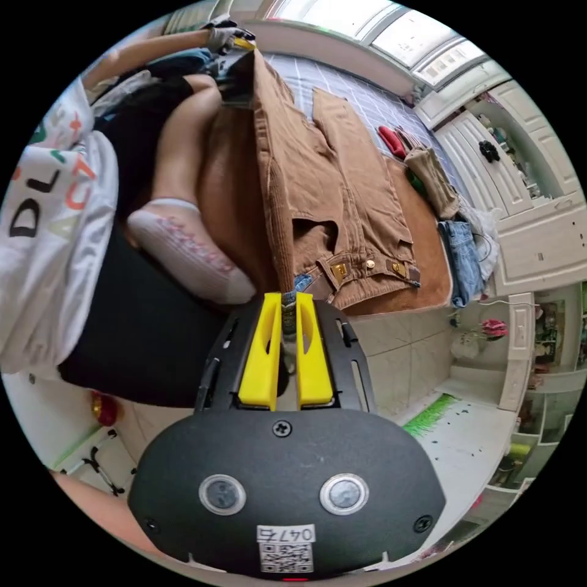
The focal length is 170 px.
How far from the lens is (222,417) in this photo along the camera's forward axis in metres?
0.047

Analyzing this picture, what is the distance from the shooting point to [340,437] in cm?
4.3

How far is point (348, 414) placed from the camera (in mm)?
49

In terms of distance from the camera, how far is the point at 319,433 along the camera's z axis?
44 mm

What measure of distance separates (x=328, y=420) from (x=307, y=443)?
0.033 ft

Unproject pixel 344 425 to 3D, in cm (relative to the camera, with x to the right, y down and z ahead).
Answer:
(1.6, 4.2, 4.6)

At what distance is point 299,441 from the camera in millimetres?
42

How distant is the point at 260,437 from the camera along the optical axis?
0.043m

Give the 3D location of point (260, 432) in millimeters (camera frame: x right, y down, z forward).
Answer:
(-11, 43, 44)

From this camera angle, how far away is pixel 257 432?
0.044m

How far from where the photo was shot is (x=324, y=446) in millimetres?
41

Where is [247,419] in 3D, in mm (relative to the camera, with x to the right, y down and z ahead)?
(-16, 40, 47)

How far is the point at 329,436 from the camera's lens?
0.142 feet
